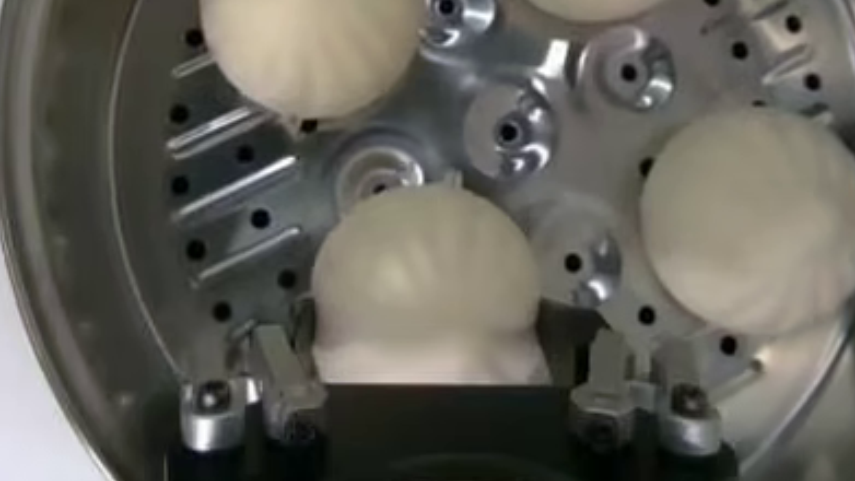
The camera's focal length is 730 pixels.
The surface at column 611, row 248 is 0.14 metres above the table.
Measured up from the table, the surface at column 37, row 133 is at 0.21 metres.
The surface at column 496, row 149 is 0.14 metres above the table.
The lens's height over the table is 0.40 metres.
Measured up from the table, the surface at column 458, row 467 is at 0.28 metres.
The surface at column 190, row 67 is 0.15 metres above the table.
